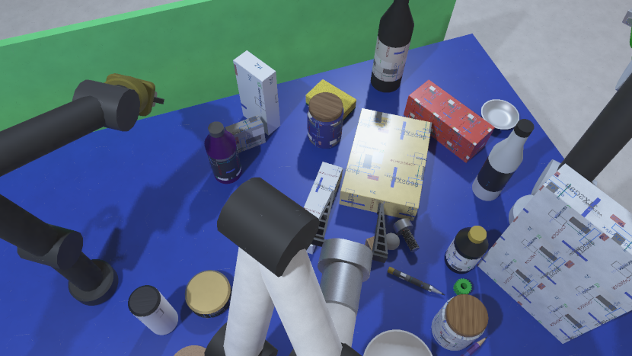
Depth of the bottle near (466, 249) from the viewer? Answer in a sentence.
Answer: From the lens, the bottle near (466, 249) is about 889 mm away.
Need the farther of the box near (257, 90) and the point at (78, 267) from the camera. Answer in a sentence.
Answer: For the box near (257, 90) versus the point at (78, 267), the deeper object is the box near (257, 90).
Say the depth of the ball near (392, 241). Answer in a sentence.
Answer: In camera coordinates, the ball near (392, 241) has a depth of 967 mm.
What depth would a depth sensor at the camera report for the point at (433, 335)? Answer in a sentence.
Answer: The distance between the lens and the point at (433, 335) is 897 mm.
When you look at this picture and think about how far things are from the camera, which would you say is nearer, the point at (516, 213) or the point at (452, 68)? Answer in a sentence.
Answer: Between the point at (516, 213) and the point at (452, 68), the one that comes first in depth is the point at (516, 213).
